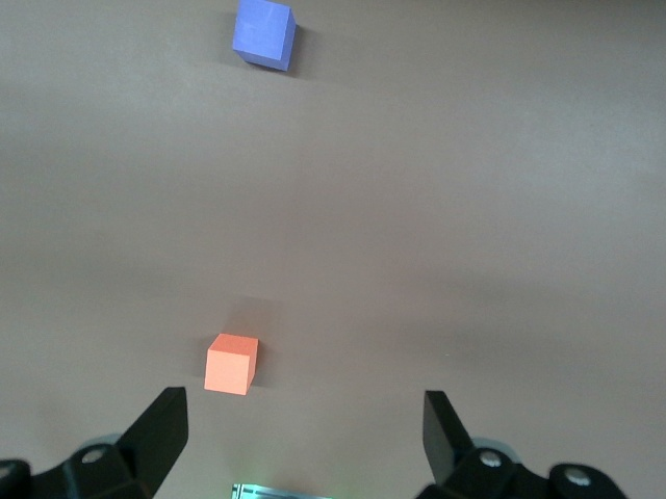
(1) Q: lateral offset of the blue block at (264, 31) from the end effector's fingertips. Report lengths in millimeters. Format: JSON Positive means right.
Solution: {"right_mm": -69}
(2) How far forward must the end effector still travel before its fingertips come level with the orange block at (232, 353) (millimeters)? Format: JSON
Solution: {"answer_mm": 391}
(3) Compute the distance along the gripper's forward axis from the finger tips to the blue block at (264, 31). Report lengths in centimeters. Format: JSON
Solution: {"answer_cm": 34.4}
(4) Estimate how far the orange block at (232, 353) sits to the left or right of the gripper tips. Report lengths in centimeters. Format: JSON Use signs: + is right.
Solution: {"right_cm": -13.1}
